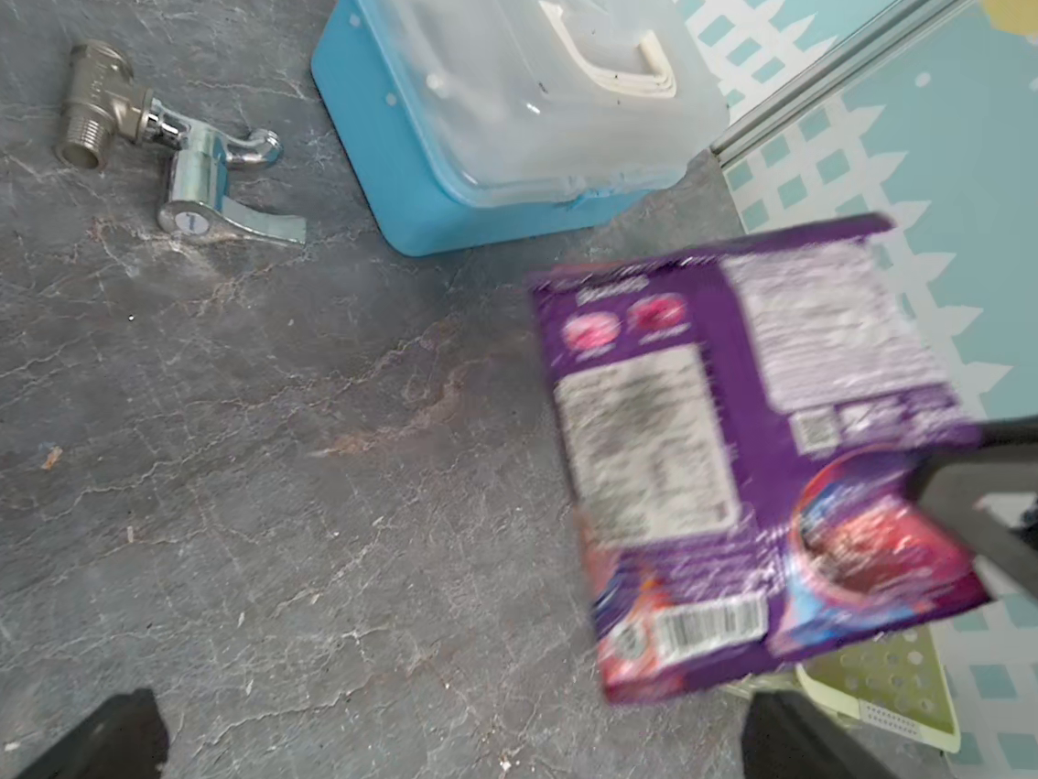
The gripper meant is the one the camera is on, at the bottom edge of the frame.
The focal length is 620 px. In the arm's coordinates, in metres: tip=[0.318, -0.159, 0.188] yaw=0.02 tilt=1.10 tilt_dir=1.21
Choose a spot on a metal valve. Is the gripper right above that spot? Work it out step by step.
Metal valve: pixel (107, 107)
Going straight down, the gripper lands at: (160, 744)
Offset right in the picture ≈ -0.077 m
Offset up in the picture ≈ 0.233 m
Picture right, in the arm's axes = (cos(yaw), sin(yaw)) = (cos(0.02), sin(0.02)) = (1.000, 0.020)
Picture up, in the arm's axes = (-sin(yaw), cos(yaw)) = (-0.020, 1.000)
Move = offset right × picture right + offset up × picture up = -0.077 × (1.000, 0.020) + 0.233 × (-0.020, 1.000) = (-0.082, 0.231) m
New position = tip + move = (0.318, -0.159) + (-0.082, 0.231) = (0.236, 0.072) m
Distance to move = √((-0.082)² + 0.231²) = 0.245 m
Lined up (within 0.02 m)? 0.245 ≥ 0.02, so no
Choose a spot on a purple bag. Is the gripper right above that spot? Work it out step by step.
Purple bag: pixel (748, 382)
Going straight down, the gripper lands at: (160, 744)
Offset right in the picture ≈ 0.125 m
Offset up in the picture ≈ 0.098 m
Picture right, in the arm's axes = (cos(yaw), sin(yaw)) = (cos(0.02), sin(0.02)) = (1.000, 0.020)
Picture up, in the arm's axes = (-sin(yaw), cos(yaw)) = (-0.020, 1.000)
Move = offset right × picture right + offset up × picture up = 0.125 × (1.000, 0.020) + 0.098 × (-0.020, 1.000) = (0.123, 0.101) m
New position = tip + move = (0.318, -0.159) + (0.123, 0.101) = (0.441, -0.058) m
Distance to move = √(0.123² + 0.101²) = 0.159 m
Lined up (within 0.02 m)? 0.159 ≥ 0.02, so no
